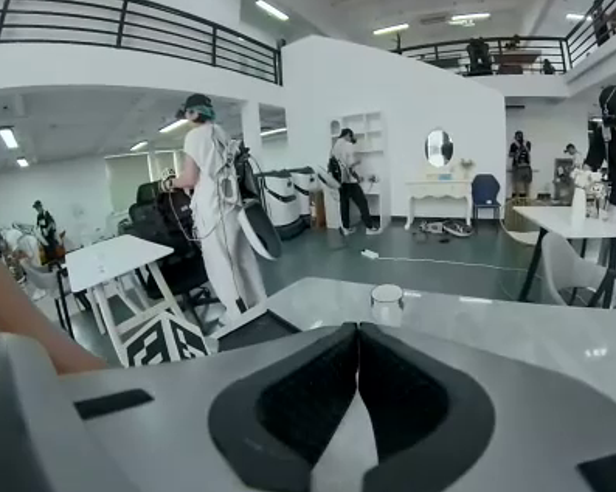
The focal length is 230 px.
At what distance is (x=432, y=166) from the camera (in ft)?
10.309

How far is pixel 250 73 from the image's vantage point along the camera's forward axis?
3.932 meters

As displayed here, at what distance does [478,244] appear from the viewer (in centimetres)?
244.3

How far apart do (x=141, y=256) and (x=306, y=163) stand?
3.447 m

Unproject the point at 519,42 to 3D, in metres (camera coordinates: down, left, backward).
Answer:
(-4.377, -4.424, -2.590)

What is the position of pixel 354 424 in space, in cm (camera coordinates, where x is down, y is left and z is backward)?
(29.8, -6.3, -34.5)

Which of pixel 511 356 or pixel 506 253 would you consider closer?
pixel 511 356

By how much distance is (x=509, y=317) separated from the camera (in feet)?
1.469

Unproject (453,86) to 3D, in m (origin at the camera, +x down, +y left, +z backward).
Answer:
(-2.369, -2.103, -2.537)

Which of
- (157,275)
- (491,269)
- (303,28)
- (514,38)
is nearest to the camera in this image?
(157,275)

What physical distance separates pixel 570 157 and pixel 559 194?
3.186ft

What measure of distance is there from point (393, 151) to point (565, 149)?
15.261ft

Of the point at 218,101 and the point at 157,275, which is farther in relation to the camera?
the point at 218,101

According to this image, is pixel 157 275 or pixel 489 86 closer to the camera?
pixel 157 275

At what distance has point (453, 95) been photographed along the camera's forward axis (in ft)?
8.500

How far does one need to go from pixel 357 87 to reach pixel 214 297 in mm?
3634

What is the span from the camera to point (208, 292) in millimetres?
2288

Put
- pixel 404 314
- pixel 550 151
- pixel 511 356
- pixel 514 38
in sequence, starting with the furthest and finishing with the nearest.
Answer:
pixel 550 151
pixel 514 38
pixel 404 314
pixel 511 356

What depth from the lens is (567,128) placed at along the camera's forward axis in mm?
2907

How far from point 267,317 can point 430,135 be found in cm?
361.0

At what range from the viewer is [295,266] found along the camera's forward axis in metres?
2.843

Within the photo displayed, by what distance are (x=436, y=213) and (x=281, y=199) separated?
2473mm

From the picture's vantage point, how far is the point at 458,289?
1.793 metres
